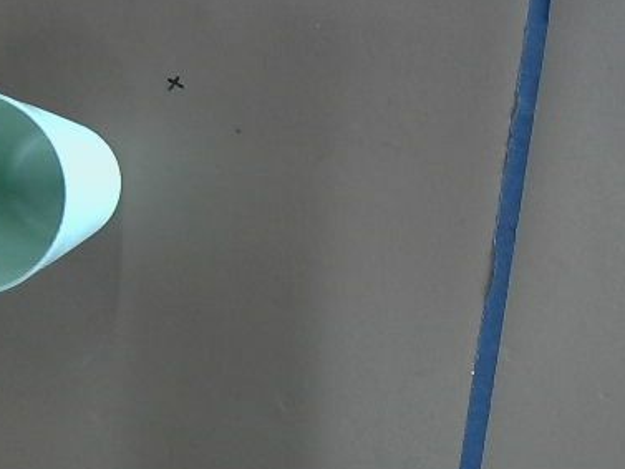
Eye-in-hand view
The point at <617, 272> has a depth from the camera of 35.2 cm.
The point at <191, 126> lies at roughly 36.6 cm from the camera.
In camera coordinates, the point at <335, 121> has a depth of 35.8 cm.
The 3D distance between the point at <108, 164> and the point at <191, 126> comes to 4.1 cm.
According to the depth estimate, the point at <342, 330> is 36.9 cm from the camera.
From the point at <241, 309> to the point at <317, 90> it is 11.0 cm.
